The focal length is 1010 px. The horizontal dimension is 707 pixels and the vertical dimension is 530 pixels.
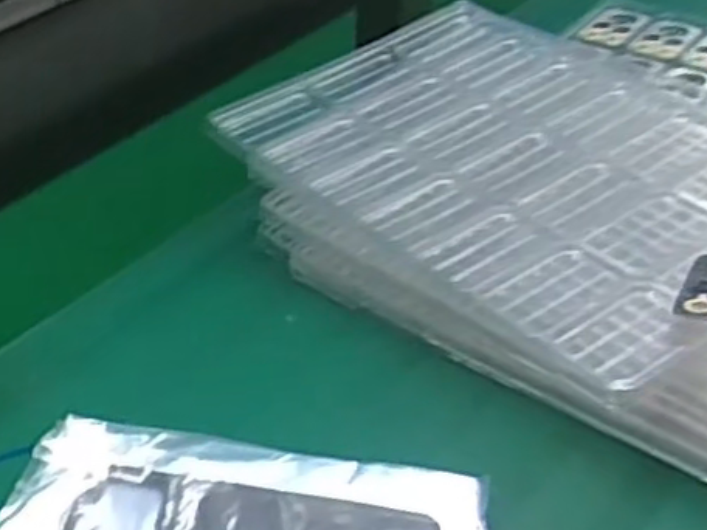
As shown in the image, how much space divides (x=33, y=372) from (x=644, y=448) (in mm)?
322

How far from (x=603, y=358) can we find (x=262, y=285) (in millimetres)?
220

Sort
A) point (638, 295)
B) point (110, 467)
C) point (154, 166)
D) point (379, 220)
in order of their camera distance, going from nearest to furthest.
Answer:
point (110, 467)
point (638, 295)
point (379, 220)
point (154, 166)

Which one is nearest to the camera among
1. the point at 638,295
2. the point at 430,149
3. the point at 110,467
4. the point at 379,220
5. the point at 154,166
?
the point at 110,467

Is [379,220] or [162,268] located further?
[162,268]

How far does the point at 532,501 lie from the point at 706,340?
10.3 cm

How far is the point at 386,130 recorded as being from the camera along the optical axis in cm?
62.3

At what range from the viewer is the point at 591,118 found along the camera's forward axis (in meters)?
0.63

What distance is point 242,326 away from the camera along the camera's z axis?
22.97 inches

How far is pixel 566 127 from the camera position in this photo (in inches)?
24.30

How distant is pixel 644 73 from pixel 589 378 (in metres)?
0.40

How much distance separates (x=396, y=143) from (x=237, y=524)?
266mm

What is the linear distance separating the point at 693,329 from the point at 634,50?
410 millimetres

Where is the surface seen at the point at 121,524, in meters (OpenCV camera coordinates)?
(-0.099, 0.111, 0.427)

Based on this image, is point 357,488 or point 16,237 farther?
point 16,237

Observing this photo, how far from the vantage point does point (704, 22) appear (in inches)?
33.57

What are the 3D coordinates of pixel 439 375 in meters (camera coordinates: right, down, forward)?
(0.044, 0.058, 0.546)

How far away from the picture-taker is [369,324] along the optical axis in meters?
0.58

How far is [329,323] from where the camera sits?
58.6 centimetres

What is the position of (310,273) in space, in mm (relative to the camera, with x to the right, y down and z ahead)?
(-26, 5, 612)

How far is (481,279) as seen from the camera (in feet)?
1.70

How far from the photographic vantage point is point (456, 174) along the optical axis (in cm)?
58.4

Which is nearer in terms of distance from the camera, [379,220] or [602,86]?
[379,220]
